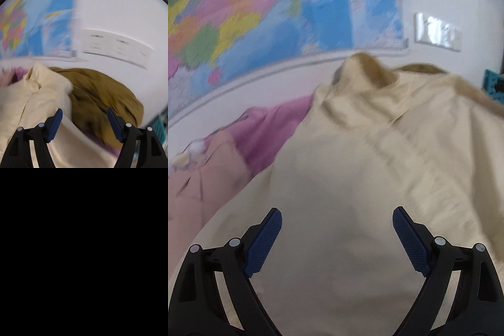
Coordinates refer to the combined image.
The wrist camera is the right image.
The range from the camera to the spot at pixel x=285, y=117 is 28 centimetres.
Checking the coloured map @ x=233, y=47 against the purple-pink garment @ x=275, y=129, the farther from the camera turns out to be the purple-pink garment.
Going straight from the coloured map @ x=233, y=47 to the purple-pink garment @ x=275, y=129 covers 18 centimetres.
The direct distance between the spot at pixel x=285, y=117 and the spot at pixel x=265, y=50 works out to 13 centimetres.
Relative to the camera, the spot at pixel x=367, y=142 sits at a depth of 23 centimetres.
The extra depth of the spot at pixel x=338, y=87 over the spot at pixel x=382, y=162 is 6 centimetres.
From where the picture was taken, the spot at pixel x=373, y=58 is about 24 centimetres away.
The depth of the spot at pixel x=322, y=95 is 28 centimetres.
